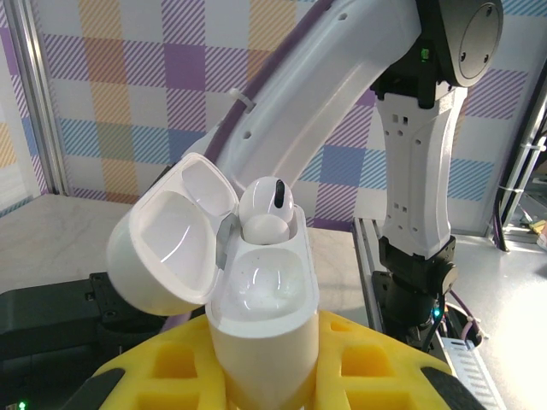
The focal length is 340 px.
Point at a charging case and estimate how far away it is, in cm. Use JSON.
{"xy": [179, 256], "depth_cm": 6.2}
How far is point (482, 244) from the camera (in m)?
0.703
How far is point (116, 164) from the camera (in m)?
0.812
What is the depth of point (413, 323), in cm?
45.4
